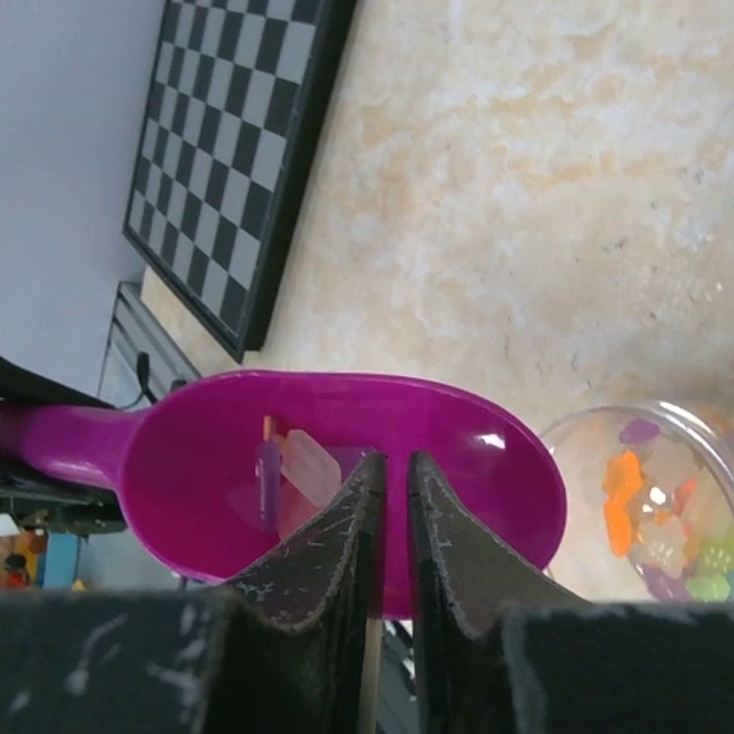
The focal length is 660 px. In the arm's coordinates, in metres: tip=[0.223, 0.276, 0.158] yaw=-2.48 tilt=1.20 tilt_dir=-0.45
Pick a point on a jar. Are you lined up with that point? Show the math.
Jar: at (699, 526)
Spot straight below the gripper: (498, 461)
Error right in the picture ≈ 0.007 m
Error up in the picture ≈ -0.023 m
Picture right, in the arm's axes = (cos(yaw), sin(yaw)) = (cos(-2.48), sin(-2.48)) = (-0.789, -0.614)
Picture up, in the arm's axes = (-sin(yaw), cos(yaw)) = (0.614, -0.789)
Move = error right × picture right + error up × picture up = 0.007 × (-0.789, -0.614) + (-0.023) × (0.614, -0.789) = (-0.020, 0.014) m
Goal = tip + move = (0.223, 0.276) + (-0.020, 0.014) = (0.203, 0.290) m
Length of the move = √((-0.020)² + 0.014²) = 0.024 m
Lined up (within 0.02 m)? 0.024 ≥ 0.02, so no
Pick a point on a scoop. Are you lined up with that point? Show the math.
Scoop: at (168, 454)
Spot straight below the gripper: (498, 461)
Error right in the picture ≈ -0.071 m
Error up in the picture ≈ 0.000 m
Picture right, in the arm's axes = (cos(yaw), sin(yaw)) = (cos(-2.48), sin(-2.48)) = (-0.789, -0.614)
Picture up, in the arm's axes = (-sin(yaw), cos(yaw)) = (0.614, -0.789)
Move = error right × picture right + error up × picture up = -0.071 × (-0.789, -0.614) + 0.000 × (0.614, -0.789) = (0.056, 0.044) m
Goal = tip + move = (0.223, 0.276) + (0.056, 0.044) = (0.279, 0.320) m
Length of the move = √(0.056² + 0.044²) = 0.071 m
Lined up (within 0.02 m)? 0.071 ≥ 0.02, so no
